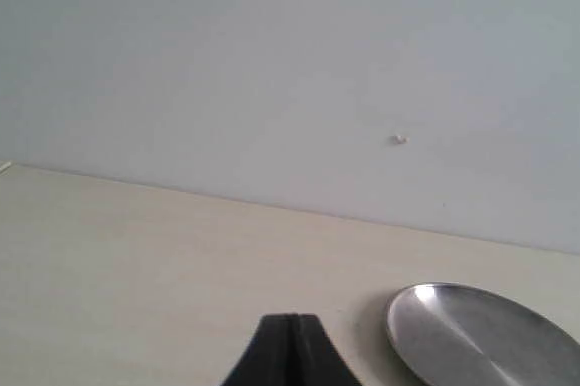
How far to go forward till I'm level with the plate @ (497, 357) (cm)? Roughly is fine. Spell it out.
Thirty centimetres
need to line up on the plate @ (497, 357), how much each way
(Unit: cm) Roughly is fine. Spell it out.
Right by twenty centimetres / down by twenty-two centimetres
